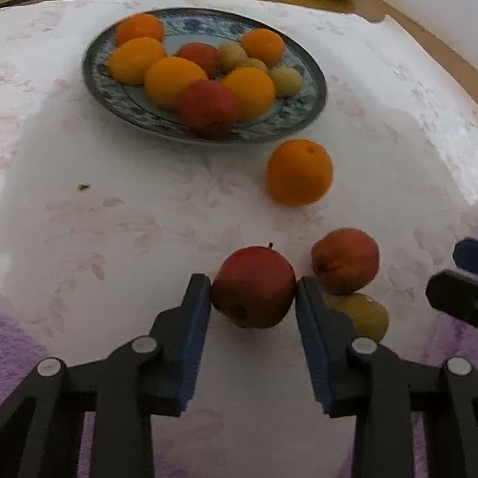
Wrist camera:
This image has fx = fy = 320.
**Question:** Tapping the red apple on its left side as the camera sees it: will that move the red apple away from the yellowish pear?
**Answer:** no

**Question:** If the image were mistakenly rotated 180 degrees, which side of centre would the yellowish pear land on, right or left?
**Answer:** left

